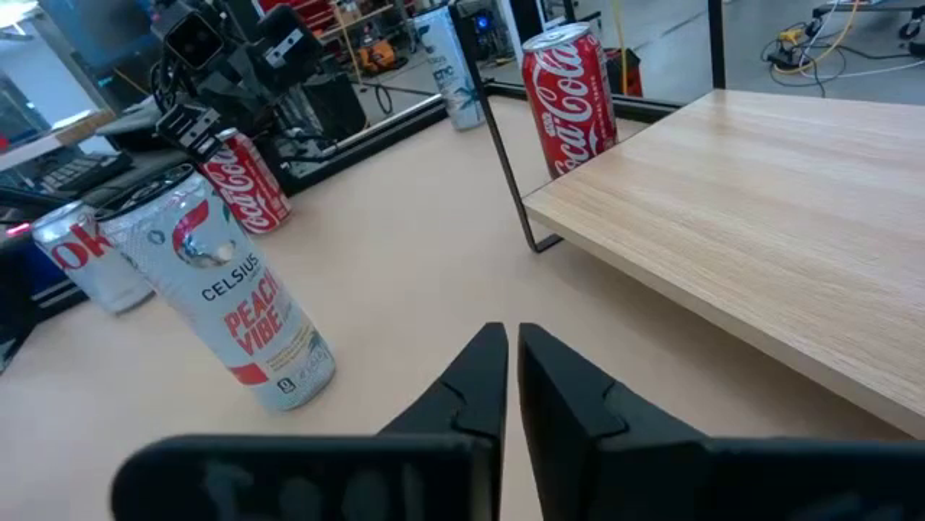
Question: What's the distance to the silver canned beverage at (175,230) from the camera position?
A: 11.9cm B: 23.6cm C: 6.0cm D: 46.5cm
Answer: B

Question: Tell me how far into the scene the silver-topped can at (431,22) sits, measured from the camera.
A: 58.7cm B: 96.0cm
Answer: A

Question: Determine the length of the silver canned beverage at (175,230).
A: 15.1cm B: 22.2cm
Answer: A

